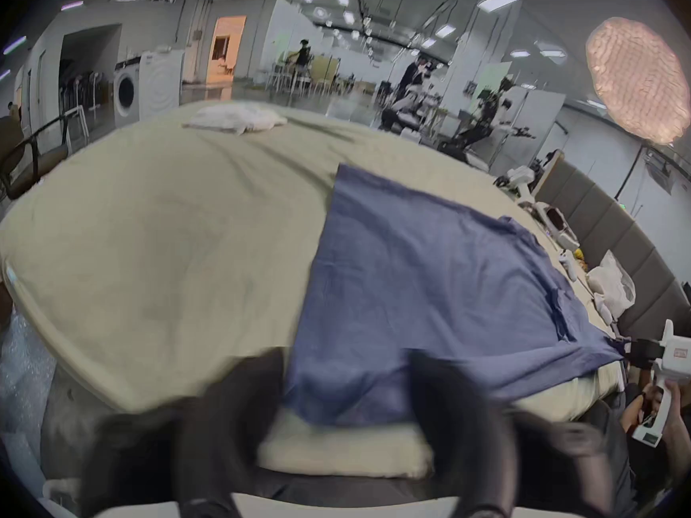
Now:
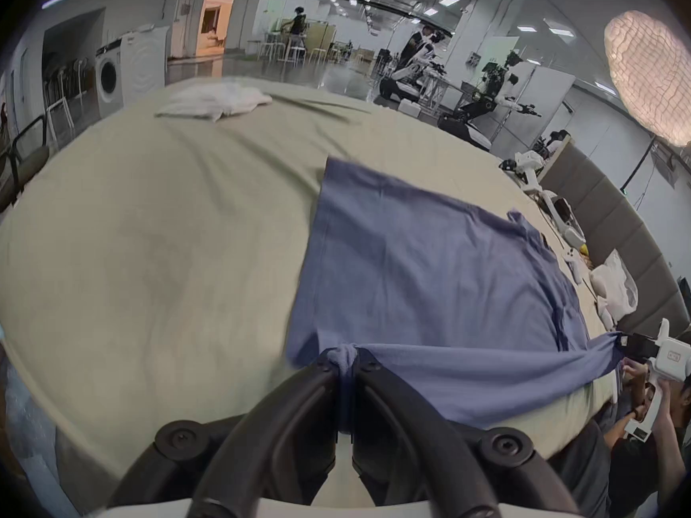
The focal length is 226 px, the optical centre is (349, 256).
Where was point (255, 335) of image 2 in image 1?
[283, 281]
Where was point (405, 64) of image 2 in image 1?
[403, 93]
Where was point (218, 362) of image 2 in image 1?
[248, 300]
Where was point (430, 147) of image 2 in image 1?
[428, 164]
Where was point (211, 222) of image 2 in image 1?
[245, 203]
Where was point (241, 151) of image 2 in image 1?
[266, 157]
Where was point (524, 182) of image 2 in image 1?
[518, 195]
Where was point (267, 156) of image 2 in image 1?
[288, 162]
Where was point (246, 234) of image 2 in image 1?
[275, 212]
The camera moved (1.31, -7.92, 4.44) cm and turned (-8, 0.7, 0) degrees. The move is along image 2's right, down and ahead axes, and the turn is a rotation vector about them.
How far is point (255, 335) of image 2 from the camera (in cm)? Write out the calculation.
Same point in image 1: (283, 281)
Lens distortion: too large to triangulate
Depth ≈ 18.8 cm
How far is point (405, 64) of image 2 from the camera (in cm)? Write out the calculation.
Same point in image 1: (403, 93)
Lens distortion: too large to triangulate
Depth ≈ 287.1 cm
